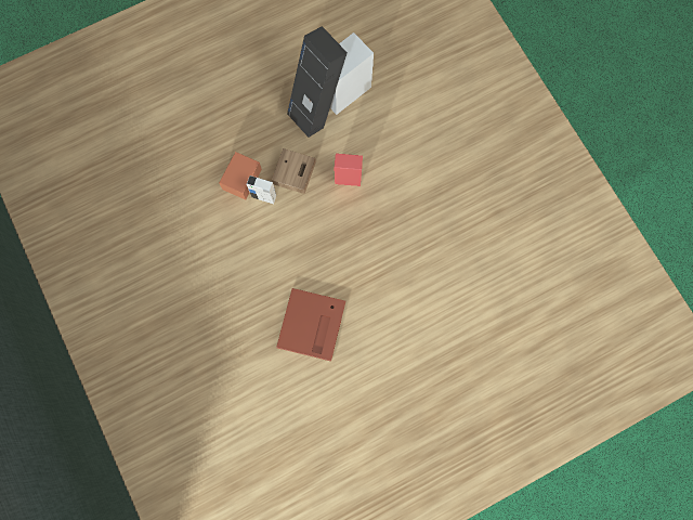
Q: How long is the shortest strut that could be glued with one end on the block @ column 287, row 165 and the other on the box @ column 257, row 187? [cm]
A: 1.7
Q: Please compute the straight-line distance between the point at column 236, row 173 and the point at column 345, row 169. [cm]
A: 18.6
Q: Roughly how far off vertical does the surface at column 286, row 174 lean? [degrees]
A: 90
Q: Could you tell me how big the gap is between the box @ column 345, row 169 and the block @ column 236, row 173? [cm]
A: 12.8
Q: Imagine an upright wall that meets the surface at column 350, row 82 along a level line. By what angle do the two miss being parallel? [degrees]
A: 0
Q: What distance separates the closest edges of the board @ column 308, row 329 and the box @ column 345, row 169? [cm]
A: 19.4
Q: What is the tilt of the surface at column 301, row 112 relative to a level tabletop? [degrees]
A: 74
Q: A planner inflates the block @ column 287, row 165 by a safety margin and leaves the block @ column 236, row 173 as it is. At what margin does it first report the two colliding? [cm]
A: 2.6
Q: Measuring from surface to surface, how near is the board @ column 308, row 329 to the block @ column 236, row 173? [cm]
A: 17.4
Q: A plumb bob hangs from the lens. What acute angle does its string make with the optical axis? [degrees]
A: 13
